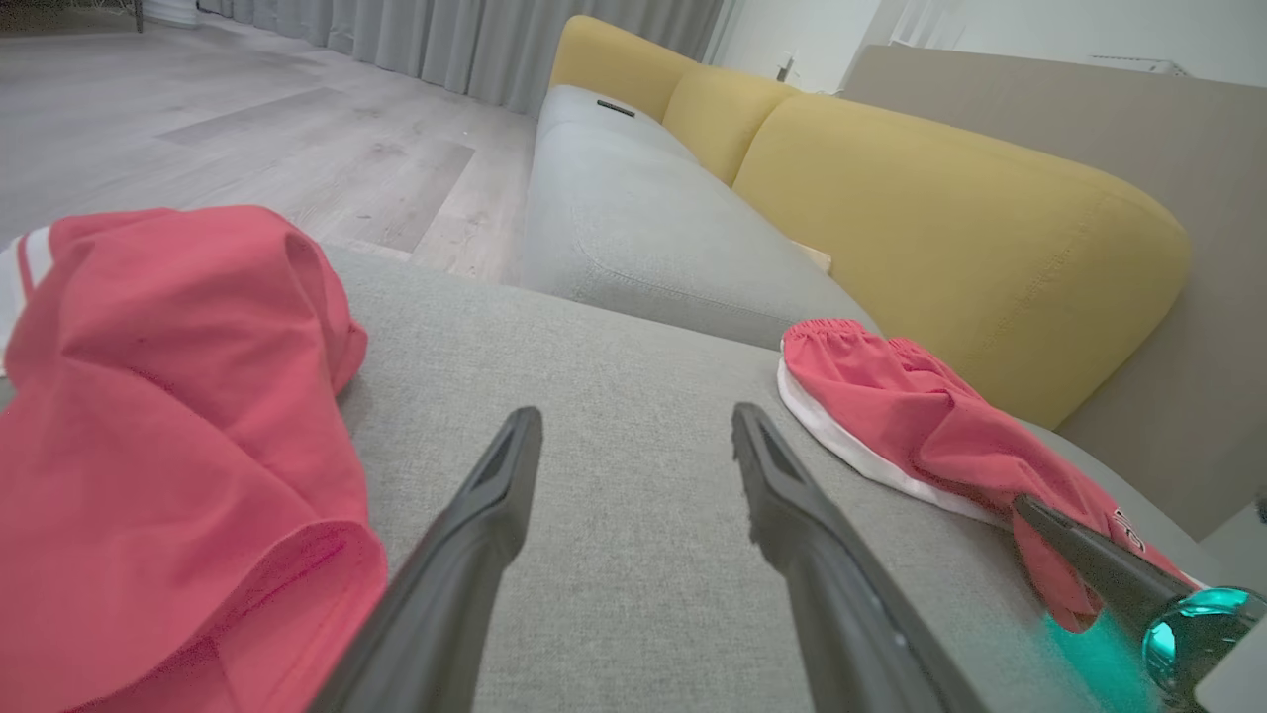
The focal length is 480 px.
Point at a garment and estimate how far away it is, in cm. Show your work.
Location: (882, 402)
Endpoints: (943, 507), (1012, 419)
Size in the image = √((1012 − 943)² + (507 − 419)²) = 112 px
Actual size ≈ 7.1 cm
Depth = focal length × actual size / size in the image = 480 × 7.1 / 112 = 30.4 cm
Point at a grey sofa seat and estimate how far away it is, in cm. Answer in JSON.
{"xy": [648, 246], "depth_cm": 67.0}
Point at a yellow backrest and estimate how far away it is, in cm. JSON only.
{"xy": [1010, 255], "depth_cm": 68.3}
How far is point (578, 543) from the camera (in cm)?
20.5
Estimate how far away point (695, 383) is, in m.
0.349
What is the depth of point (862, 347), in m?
0.366
